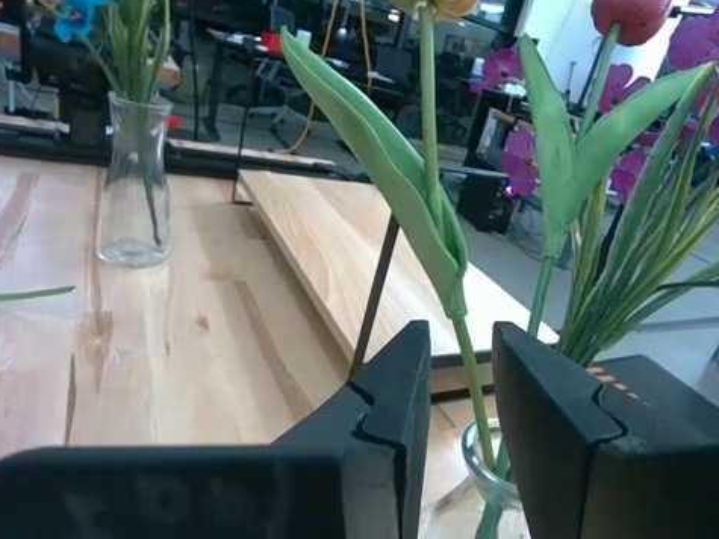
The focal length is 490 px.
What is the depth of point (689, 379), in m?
2.33
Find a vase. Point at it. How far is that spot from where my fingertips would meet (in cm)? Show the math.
Where the fingertips would meet: pixel (473, 345), depth: about 10.9 cm
Vase: pixel (133, 203), depth: about 41.3 cm
Forward = object depth - fingertip depth = 41.3 - 10.9 = 30.4 cm
Right of the fingertips: about -25.7 cm
Down from the fingertips: about -6.8 cm
Distance = sqrt(forward^2 + right^2 + down^2) = sqrt(30.4^2 + (-25.7)^2 + (-6.8)^2) = 40.4 cm
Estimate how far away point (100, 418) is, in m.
0.28
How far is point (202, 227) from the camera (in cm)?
54.1
